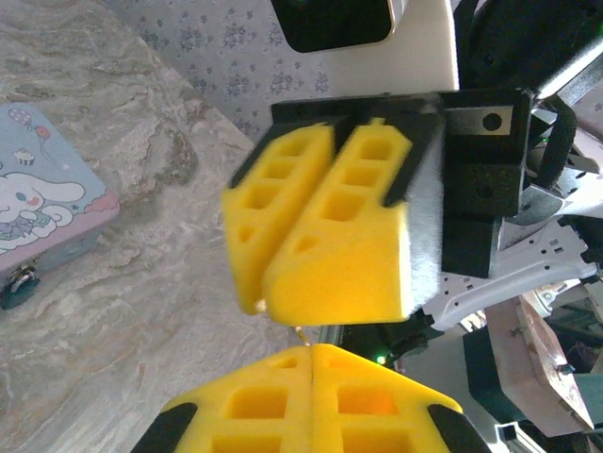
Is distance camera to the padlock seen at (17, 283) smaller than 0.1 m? No
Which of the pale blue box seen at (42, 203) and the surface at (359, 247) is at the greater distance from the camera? The pale blue box seen at (42, 203)
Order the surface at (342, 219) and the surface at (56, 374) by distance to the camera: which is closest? The surface at (342, 219)
